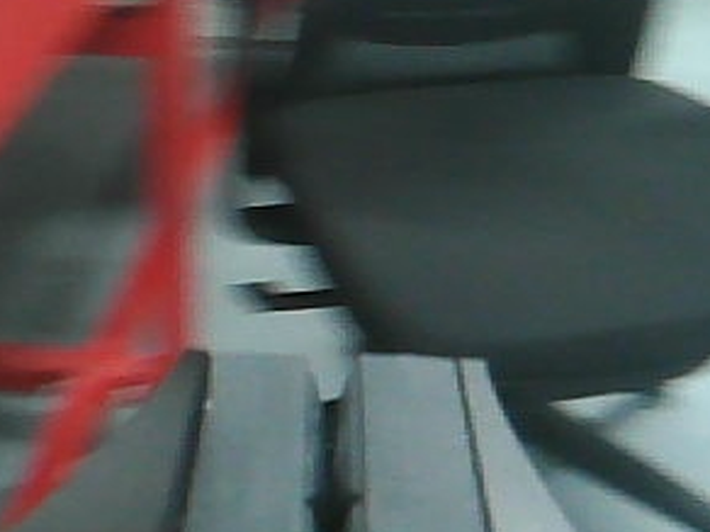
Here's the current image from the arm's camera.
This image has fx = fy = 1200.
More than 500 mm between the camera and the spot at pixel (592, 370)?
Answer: yes
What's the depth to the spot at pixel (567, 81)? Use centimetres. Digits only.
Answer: 135.2
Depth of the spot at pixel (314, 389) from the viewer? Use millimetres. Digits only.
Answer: 117
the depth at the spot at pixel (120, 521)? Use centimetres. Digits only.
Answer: 9.1
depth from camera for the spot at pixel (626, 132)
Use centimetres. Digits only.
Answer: 122.1
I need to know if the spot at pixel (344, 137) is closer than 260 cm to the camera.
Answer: yes
